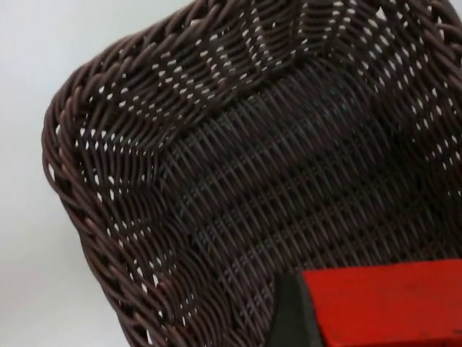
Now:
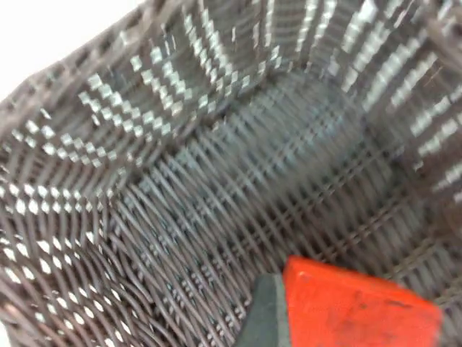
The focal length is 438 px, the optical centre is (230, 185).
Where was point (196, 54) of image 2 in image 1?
[244, 36]
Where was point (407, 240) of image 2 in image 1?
[399, 201]
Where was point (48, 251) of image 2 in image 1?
[115, 185]
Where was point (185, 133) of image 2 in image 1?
[226, 101]
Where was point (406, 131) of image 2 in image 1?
[407, 111]
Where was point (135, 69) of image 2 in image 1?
[196, 44]
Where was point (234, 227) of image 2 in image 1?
[261, 180]
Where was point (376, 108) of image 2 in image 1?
[385, 89]
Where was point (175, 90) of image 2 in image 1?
[222, 63]
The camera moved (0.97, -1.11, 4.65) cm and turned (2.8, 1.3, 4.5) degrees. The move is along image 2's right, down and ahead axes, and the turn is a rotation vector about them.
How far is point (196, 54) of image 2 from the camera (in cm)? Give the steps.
In image 1: (244, 36)
Lens distortion: small
Without the rotation = (244, 36) rotated by (-2.8, -1.3, -4.5) degrees = (223, 59)
Disparity in x = 223 - 196 = 27 px
Pixels from centre = 223 - 230 = -7 px
Depth = (focal length * move right - pixels from centre * move ahead) / disparity = (438 * 0.97 - (-7) * 4.65) / 27 = (424.86 - (-32.55)) / 27 = 457.41 / 27 = 16.9 cm
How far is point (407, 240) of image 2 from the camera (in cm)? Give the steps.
In image 1: (399, 201)
Lens distortion: small
Without the rotation = (399, 201) rotated by (-2.8, -1.3, -4.5) degrees = (390, 209)
Disparity in y = 209 - 240 = -31 px
Pixels from centre = 209 - 185 = 24 px
Depth = (focal length * move down - pixels from centre * move ahead) / disparity = (438 * (-1.11) - 24 * 4.65) / (-31) = (-486.18 - 111.6) / (-31) = -597.78 / (-31) = 19.3 cm
